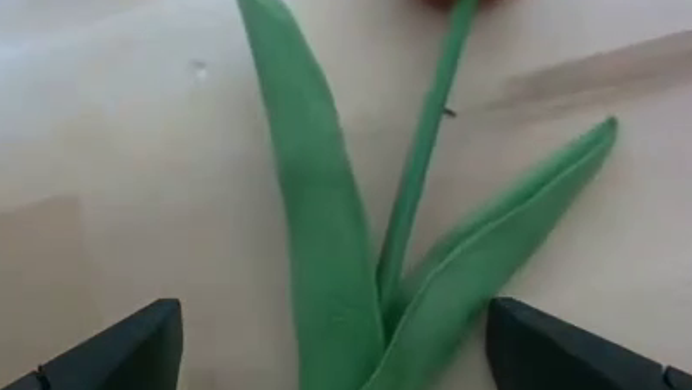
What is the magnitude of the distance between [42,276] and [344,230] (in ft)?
0.233

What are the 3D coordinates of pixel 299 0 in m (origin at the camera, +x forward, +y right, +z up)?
(0.143, -0.012, 0.048)

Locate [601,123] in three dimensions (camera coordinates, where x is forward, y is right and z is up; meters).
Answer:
(0.130, 0.056, 0.016)

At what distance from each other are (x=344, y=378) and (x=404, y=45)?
79mm

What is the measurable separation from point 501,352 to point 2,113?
0.130 m

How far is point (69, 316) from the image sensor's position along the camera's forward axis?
12.1cm

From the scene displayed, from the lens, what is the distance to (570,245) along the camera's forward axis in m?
0.124

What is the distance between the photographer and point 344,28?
5.53 inches

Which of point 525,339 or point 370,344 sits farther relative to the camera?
point 370,344

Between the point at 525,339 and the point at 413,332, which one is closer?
the point at 525,339

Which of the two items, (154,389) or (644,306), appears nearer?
(154,389)

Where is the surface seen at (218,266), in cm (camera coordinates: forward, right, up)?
(12.5, -2.9, -1.6)

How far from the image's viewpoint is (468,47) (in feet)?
0.452

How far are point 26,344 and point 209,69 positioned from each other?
0.078m

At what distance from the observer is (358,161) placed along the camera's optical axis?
0.430 feet

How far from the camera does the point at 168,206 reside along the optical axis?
0.129m

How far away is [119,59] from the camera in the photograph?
14.0 centimetres

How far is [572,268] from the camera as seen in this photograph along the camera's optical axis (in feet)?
0.403

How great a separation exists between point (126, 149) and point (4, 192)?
3.2 cm

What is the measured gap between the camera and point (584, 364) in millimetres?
78

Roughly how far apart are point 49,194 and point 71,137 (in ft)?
0.050
